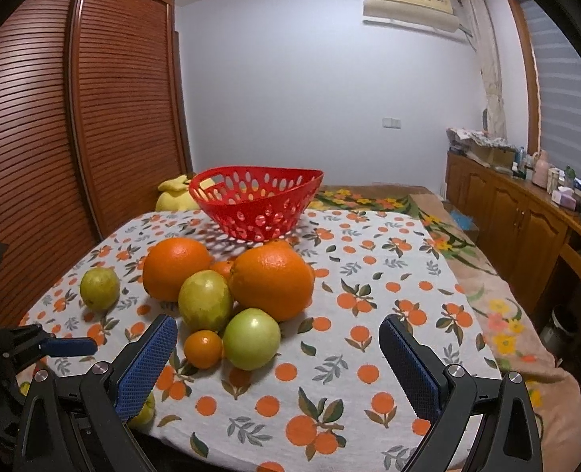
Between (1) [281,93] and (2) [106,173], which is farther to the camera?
(1) [281,93]

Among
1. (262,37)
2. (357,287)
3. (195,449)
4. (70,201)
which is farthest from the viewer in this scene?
(262,37)

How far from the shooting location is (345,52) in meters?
1.655

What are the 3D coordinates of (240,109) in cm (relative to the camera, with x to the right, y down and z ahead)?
(-44.7, -117.7, 204.1)

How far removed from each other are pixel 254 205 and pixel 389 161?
2.089m

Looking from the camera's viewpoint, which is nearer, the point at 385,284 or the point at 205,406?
the point at 205,406

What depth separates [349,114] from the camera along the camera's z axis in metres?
1.932

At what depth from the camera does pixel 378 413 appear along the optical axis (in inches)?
6.03

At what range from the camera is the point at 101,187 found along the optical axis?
75.2cm

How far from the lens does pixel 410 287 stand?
29.5 centimetres

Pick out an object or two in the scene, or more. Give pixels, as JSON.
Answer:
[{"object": "white air conditioner", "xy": [410, 8]}, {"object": "wooden sideboard", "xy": [524, 204]}]

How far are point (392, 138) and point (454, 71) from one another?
996 mm

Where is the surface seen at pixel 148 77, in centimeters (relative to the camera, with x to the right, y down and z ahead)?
(-70.6, -81.8, 89.8)

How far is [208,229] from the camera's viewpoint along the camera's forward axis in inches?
18.53

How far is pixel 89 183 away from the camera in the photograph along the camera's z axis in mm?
679

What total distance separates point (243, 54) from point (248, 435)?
247.5 centimetres

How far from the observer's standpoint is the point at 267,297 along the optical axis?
0.220 metres

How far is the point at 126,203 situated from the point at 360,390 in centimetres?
110.9
